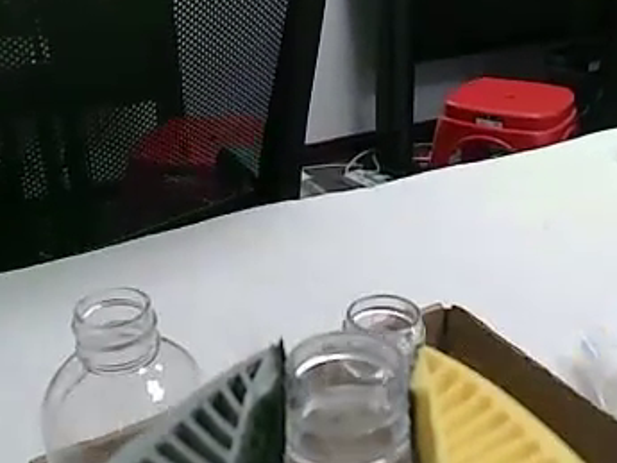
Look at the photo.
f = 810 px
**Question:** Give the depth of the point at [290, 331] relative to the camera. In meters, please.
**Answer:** I'd estimate 0.385 m.

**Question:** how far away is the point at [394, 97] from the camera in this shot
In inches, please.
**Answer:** Roughly 89.8 in.

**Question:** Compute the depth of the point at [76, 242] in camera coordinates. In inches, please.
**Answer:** Close to 24.8 in.

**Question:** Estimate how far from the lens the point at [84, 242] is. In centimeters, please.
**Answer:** 63.2 cm.

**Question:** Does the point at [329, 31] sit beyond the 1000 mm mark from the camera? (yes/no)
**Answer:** Yes.

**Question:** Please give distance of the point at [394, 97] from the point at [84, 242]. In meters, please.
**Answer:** Just about 1.744 m.

